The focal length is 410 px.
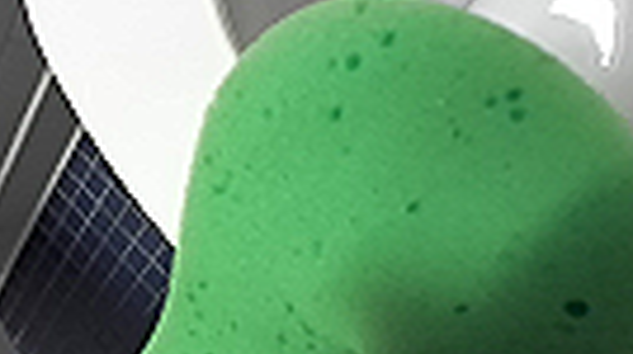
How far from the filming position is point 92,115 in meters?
0.190

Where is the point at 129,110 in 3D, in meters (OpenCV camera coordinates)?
(-0.083, -0.029, 0.186)

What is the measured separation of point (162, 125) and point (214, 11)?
0.053m

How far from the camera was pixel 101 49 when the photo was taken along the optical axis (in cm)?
18.6

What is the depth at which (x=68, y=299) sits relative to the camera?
0.889 metres

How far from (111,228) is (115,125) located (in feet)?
2.299

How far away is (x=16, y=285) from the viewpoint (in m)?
0.941

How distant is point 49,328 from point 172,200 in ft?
3.216

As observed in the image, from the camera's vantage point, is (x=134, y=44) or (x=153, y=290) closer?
(x=134, y=44)

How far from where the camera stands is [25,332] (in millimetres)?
964

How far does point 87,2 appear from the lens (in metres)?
0.186

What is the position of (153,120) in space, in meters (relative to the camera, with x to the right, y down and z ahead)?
(-0.071, -0.025, 0.183)

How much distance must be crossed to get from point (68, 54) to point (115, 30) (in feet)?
0.087

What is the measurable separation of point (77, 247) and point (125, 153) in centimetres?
78.6

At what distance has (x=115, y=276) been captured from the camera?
82.5 cm

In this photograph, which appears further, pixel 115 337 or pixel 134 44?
pixel 115 337

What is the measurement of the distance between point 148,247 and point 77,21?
26.04 inches

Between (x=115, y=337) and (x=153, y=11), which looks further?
(x=115, y=337)

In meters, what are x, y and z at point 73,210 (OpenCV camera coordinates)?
(-0.486, 0.067, 0.828)

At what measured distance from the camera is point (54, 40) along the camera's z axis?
0.627 ft

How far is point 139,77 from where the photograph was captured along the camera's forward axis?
0.601 ft
